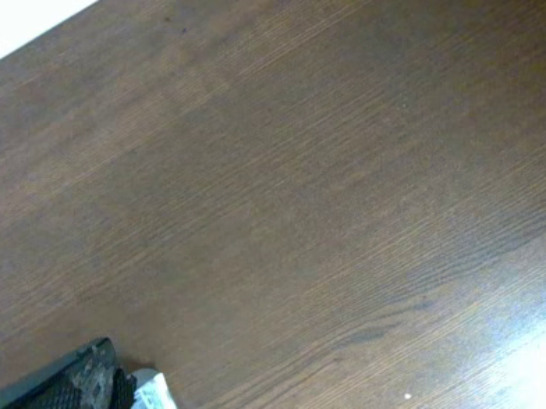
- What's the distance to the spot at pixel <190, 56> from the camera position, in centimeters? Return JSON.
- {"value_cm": 45.5}
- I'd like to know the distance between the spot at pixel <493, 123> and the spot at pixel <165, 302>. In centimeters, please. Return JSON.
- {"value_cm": 35.3}
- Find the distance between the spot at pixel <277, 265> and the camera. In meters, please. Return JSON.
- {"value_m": 0.426}
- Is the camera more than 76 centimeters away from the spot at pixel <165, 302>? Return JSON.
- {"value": false}
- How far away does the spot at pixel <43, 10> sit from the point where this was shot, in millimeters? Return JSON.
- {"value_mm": 459}
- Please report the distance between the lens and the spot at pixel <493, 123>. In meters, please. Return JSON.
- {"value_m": 0.401}
